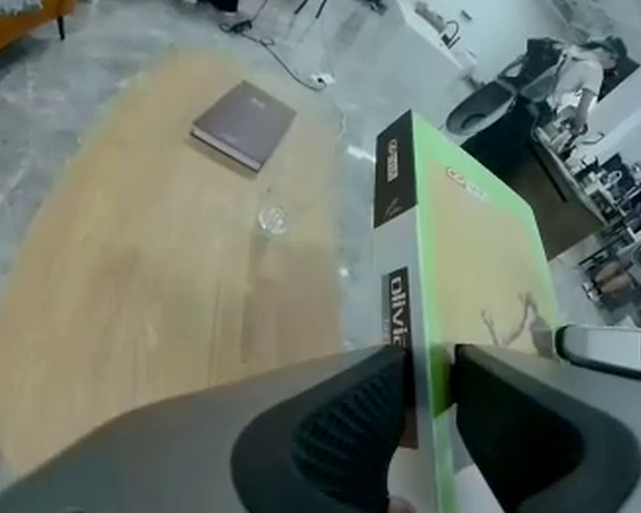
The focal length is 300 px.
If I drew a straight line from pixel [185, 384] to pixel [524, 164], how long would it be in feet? 6.1 feet.
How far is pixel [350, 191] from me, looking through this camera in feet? 5.0 feet.
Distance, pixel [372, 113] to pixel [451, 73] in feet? 4.1 feet.
